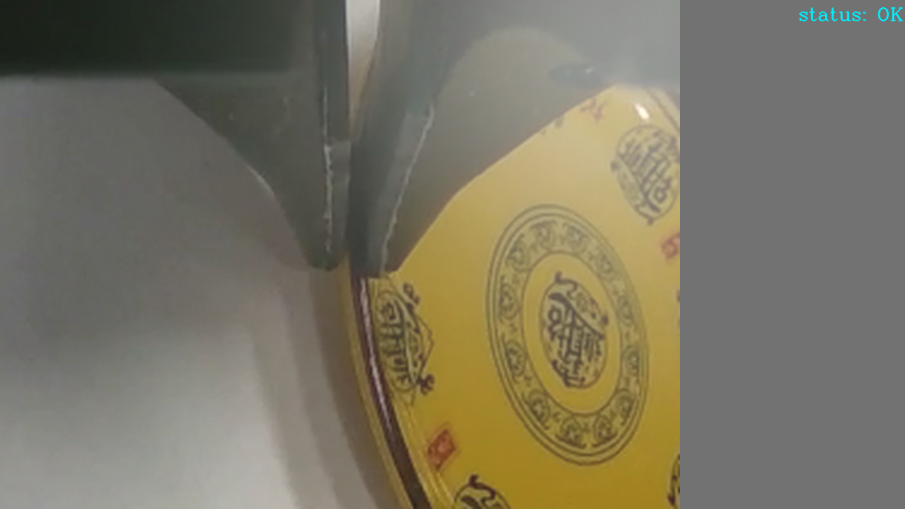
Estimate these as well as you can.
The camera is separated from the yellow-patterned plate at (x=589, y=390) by 18.2 cm.
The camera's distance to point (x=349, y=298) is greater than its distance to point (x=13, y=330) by 2.5 cm.
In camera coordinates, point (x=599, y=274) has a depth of 19.3 cm.
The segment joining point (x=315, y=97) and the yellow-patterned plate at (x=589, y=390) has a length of 11.7 cm.
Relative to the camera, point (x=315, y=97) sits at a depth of 8.4 cm.
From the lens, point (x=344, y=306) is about 16.3 cm away.
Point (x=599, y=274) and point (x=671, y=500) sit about 4.8 cm from each other.
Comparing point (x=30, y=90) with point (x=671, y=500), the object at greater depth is point (x=671, y=500).
